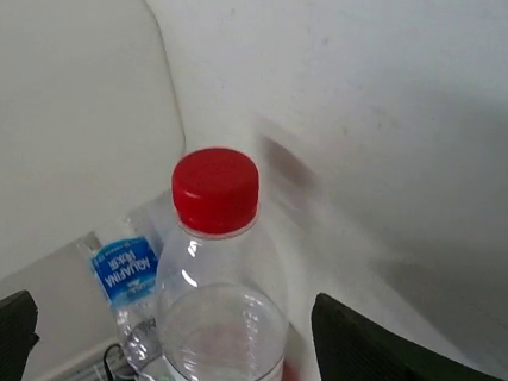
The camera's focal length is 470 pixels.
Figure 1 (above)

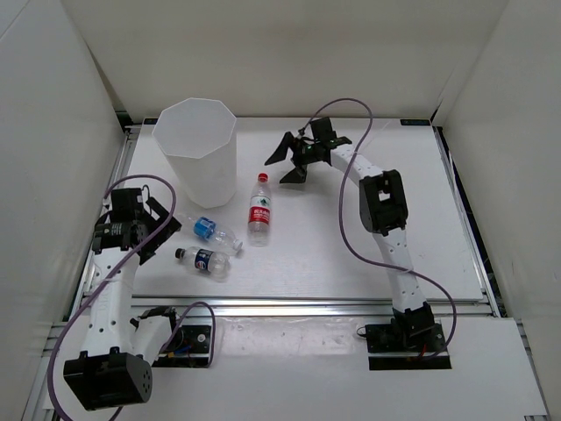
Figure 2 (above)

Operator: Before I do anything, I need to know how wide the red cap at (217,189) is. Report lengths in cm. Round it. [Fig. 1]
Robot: 3
